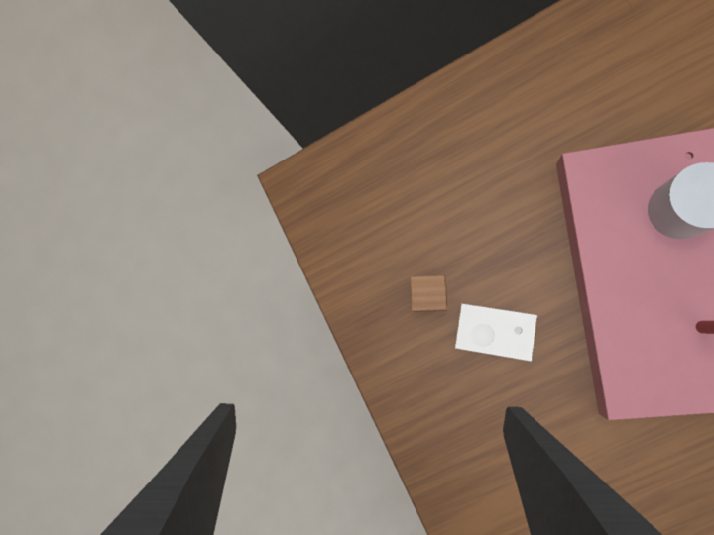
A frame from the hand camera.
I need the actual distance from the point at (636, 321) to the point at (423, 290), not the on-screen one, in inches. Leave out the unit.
6.5
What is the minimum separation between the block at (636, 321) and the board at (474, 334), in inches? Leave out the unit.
1.5
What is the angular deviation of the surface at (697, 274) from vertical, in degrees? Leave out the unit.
90
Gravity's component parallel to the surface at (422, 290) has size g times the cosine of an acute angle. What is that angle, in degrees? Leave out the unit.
90
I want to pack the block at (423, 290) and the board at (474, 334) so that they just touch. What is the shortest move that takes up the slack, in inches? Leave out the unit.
0.4
